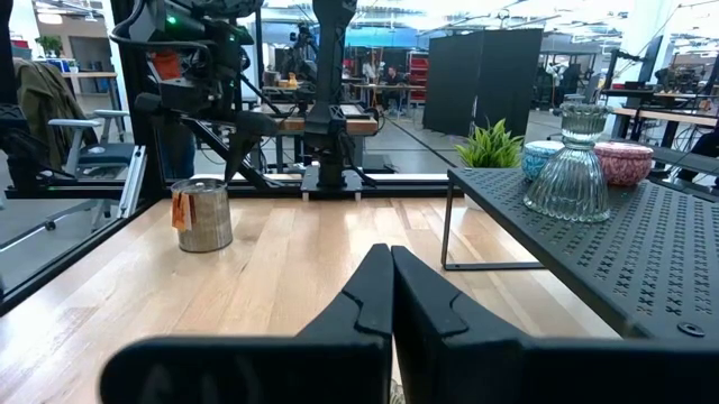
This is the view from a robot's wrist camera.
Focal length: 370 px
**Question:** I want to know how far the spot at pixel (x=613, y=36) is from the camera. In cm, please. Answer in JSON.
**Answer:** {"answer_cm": 394.4}

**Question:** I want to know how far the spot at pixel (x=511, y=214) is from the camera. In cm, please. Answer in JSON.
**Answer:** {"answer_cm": 30.9}

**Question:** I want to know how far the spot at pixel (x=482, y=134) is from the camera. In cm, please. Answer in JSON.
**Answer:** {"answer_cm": 68.5}

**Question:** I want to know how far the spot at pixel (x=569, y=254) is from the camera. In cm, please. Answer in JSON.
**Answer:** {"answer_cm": 24.2}

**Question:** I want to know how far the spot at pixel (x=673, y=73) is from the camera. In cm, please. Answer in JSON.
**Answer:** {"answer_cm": 333.3}

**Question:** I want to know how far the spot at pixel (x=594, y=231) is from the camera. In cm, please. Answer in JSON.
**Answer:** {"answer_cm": 27.9}

